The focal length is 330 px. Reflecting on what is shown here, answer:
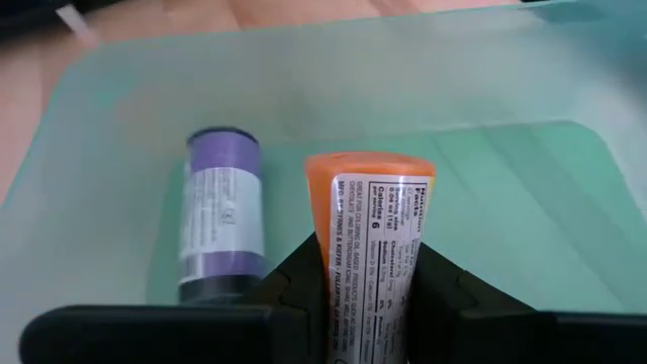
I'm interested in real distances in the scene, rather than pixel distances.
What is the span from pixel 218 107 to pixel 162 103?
0.040 metres

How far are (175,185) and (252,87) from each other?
0.255 ft

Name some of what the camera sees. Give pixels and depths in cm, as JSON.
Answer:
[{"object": "orange tube", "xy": [369, 252], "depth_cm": 7.1}, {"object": "purple tube", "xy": [221, 218], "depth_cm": 12.7}]

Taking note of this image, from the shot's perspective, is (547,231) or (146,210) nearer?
(547,231)

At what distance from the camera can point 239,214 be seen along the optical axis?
0.417ft

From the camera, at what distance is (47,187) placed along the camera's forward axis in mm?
189

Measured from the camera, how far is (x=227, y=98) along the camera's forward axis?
8.11 inches

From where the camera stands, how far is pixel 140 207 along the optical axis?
0.177 meters

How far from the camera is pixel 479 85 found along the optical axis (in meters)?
0.194

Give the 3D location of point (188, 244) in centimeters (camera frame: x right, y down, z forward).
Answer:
(-5.3, 2.3, 12.6)

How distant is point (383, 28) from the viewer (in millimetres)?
224

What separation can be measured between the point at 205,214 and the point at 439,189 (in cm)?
11.1

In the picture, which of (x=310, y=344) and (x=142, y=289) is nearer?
(x=310, y=344)

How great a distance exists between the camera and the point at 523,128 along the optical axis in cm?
17.7

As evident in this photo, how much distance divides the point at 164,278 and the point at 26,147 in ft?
0.455

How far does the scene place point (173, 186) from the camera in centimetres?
18.1

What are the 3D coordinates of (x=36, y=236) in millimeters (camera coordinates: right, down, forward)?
(-156, 27, 174)

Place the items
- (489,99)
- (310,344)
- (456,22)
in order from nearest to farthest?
(310,344), (489,99), (456,22)
